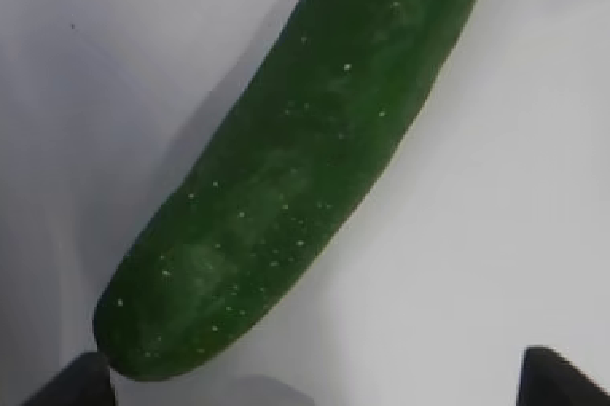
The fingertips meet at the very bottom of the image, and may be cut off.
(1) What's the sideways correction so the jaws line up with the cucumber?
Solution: right 0.005 metres
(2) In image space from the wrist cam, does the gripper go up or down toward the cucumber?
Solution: up
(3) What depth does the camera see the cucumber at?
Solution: 0.186 metres
